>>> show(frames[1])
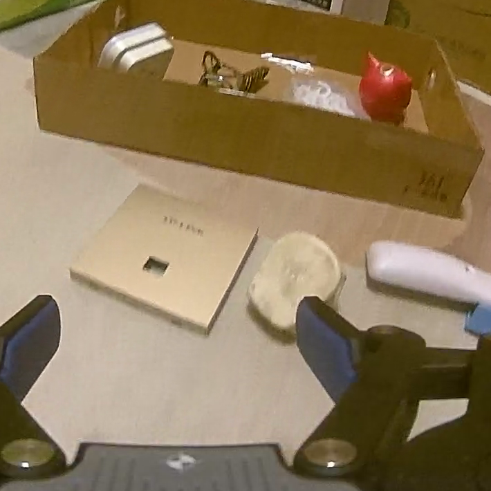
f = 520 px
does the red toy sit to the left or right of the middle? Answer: right
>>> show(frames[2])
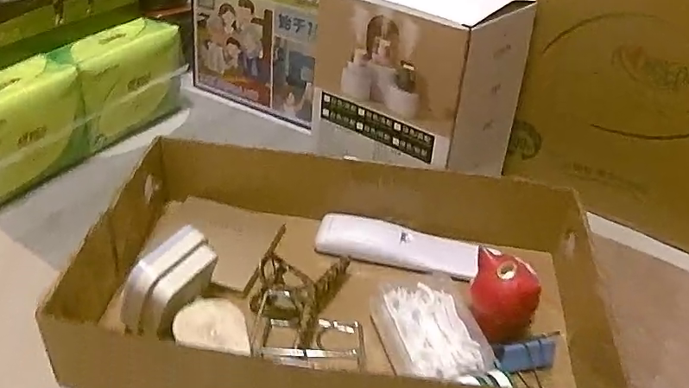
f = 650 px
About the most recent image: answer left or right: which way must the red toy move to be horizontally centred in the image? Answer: left
